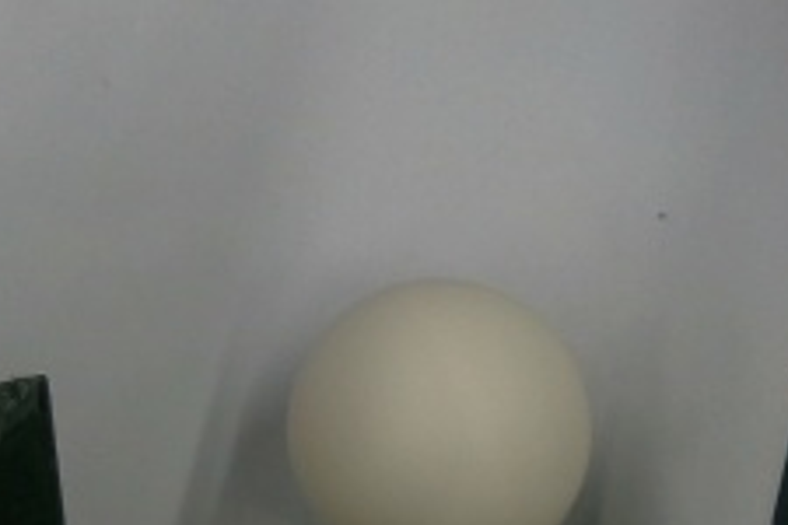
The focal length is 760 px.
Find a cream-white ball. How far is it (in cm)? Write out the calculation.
Location: (443, 425)
Edge pixels: (288, 430), (590, 430)
Span in pixels = 590 - 288 = 302 px
Actual span: about 3.8 cm
Distance from the camera = focal length * actual span / span in pixels = 760 * 3.8 / 302 = 9.6 cm
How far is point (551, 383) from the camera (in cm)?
9.3
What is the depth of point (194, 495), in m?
0.126
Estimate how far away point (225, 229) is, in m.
0.136
